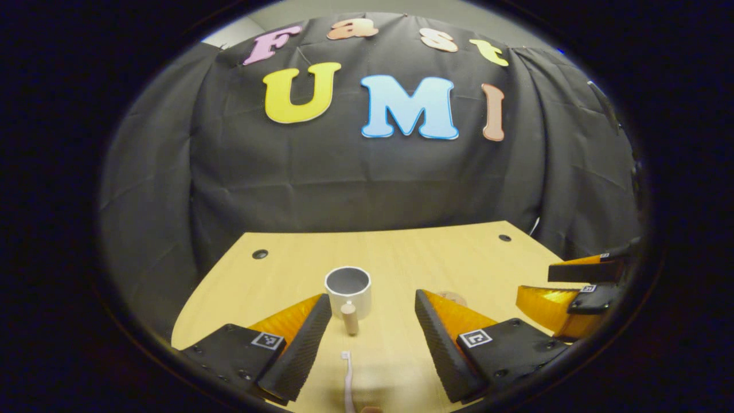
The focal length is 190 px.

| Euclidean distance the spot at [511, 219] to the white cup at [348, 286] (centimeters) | 83 |
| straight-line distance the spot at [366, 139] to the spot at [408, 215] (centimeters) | 38 |
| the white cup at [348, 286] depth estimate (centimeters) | 35 |
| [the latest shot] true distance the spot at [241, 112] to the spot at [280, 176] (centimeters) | 38 |
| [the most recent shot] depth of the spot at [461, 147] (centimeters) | 64 |
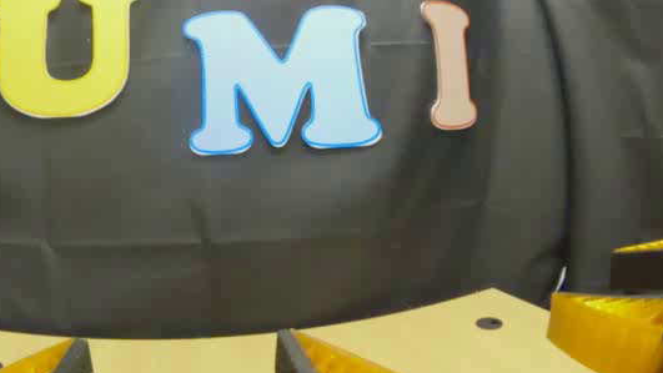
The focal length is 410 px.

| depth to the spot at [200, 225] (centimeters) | 65 |
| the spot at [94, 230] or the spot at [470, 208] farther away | spot at [470, 208] |
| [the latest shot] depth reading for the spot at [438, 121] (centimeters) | 77 |
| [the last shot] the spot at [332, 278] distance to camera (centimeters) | 74 |
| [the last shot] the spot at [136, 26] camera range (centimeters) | 58 |
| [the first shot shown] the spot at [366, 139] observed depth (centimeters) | 61 |
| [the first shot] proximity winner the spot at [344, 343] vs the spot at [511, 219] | spot at [344, 343] |
